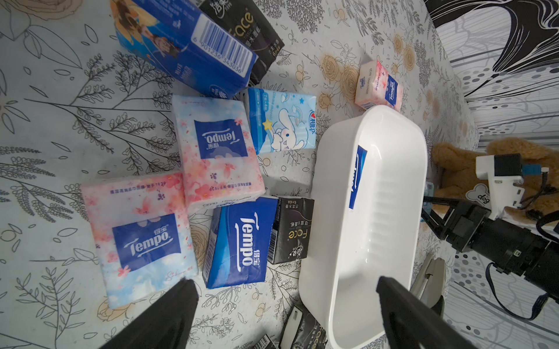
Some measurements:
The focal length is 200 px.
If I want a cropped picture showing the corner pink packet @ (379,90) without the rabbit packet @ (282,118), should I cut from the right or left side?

Left

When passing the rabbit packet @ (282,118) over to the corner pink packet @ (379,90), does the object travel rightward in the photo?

Yes

